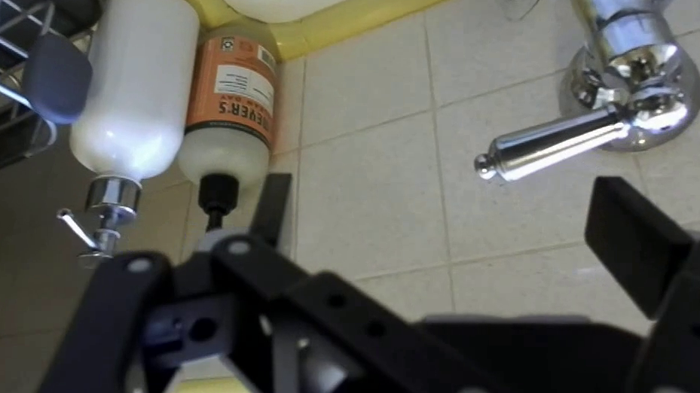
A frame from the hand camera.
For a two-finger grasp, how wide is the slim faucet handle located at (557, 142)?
Approximately 1.7 cm.
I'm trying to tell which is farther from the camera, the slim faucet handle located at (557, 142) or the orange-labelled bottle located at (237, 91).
The orange-labelled bottle.
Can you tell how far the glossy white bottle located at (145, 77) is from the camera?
Approximately 36.6 cm.
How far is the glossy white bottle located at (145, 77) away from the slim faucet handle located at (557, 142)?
Approximately 26.2 cm.
